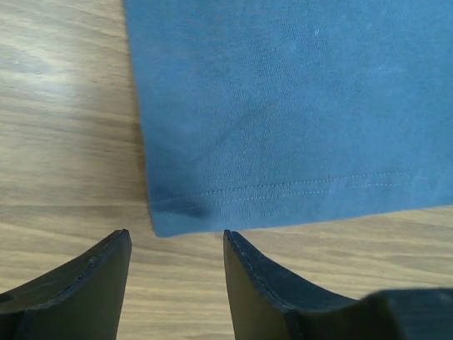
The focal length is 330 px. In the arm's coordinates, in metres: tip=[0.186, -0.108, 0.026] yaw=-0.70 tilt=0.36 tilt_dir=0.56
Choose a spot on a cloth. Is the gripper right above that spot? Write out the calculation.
Cloth: at (301, 109)
Going straight down, the gripper lands at: (173, 219)
Offset right in the picture ≈ 0.054 m
Offset up in the picture ≈ 0.054 m
Picture right, in the arm's axes = (cos(yaw), sin(yaw)) = (cos(-0.70), sin(-0.70)) = (0.765, -0.644)
Picture up, in the arm's axes = (-sin(yaw), cos(yaw)) = (0.644, 0.765)
Move = offset right × picture right + offset up × picture up = 0.054 × (0.765, -0.644) + 0.054 × (0.644, 0.765) = (0.076, 0.007) m
Goal = tip + move = (0.186, -0.108) + (0.076, 0.007) = (0.262, -0.101) m
Distance to move = √(0.076² + 0.007²) = 0.076 m
Lined up (within 0.02 m)? 0.076 ≥ 0.02, so no
